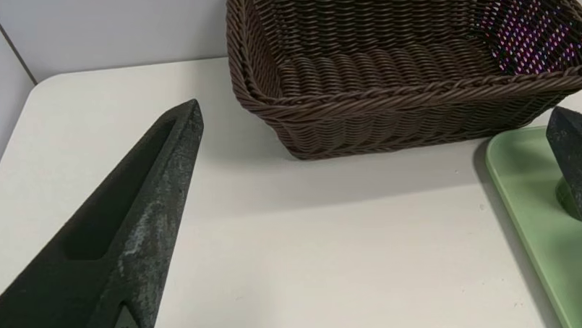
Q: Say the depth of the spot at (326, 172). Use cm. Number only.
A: 40.5
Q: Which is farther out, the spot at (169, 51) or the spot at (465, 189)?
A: spot at (169, 51)
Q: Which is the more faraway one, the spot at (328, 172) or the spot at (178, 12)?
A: spot at (178, 12)
